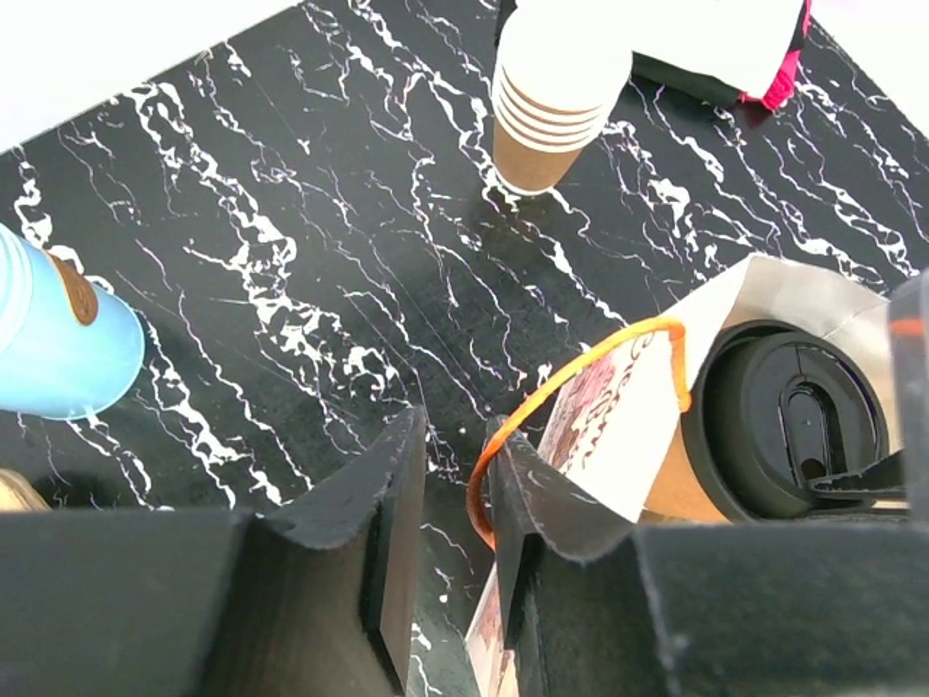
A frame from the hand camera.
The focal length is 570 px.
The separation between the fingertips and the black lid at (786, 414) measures 13.4 cm.
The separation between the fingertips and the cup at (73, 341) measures 32.4 cm.
